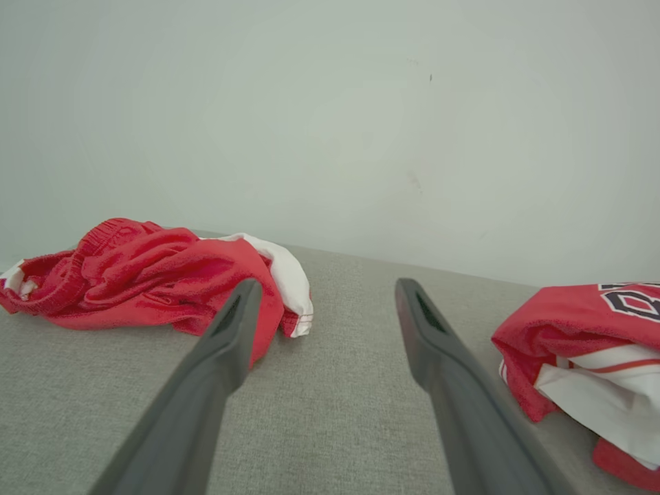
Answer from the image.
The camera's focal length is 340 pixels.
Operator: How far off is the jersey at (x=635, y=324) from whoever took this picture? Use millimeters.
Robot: It's roughly 193 mm from the lens.
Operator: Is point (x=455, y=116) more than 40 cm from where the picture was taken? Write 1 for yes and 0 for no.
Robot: 1
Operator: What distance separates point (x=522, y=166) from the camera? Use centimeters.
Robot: About 59.8 cm from the camera.
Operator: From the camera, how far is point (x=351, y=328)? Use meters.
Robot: 0.295 m from the camera.
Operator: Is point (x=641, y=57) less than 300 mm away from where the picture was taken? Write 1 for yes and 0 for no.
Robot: 0
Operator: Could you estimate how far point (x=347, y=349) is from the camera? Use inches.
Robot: Close to 10.6 in.
